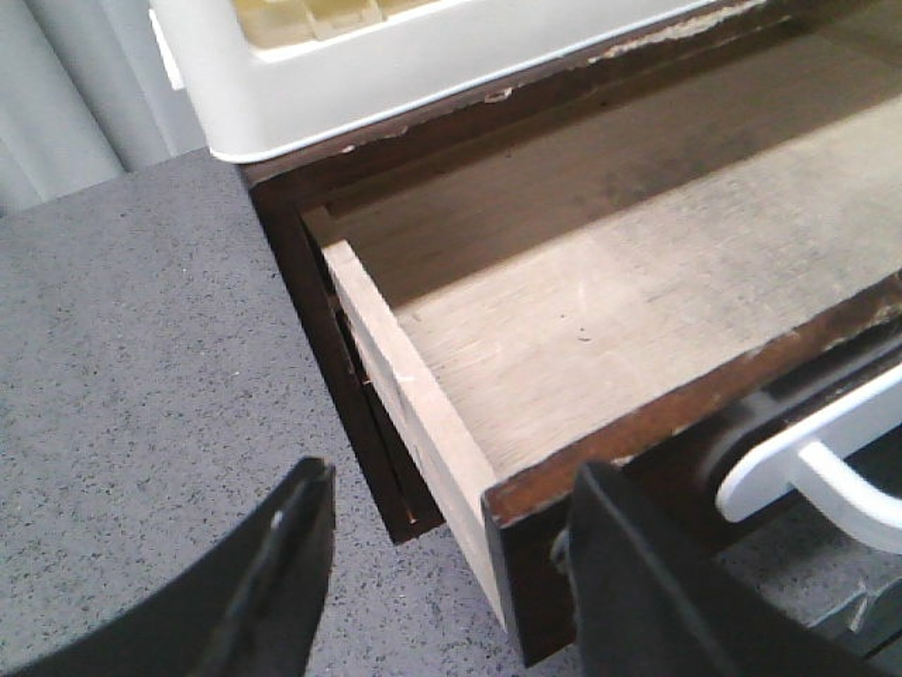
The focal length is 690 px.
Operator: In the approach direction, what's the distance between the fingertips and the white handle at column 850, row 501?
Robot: 3.2 cm
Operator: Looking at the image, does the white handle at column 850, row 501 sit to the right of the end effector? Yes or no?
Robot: Yes
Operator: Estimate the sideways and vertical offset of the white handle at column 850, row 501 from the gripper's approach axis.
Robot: Right: 8.9 cm, then down: 2.2 cm
